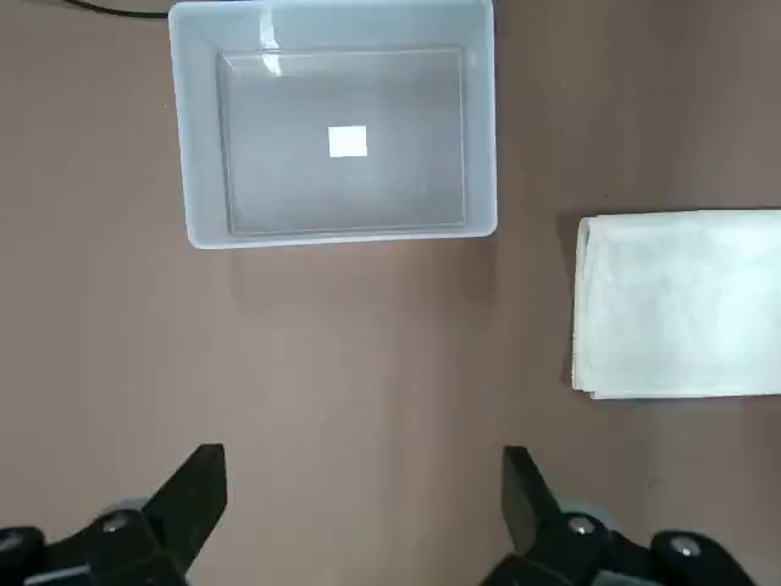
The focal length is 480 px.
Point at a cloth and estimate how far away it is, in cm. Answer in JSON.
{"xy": [679, 289], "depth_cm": 59.7}
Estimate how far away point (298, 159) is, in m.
0.582
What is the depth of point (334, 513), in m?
0.633
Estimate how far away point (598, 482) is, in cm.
64.1
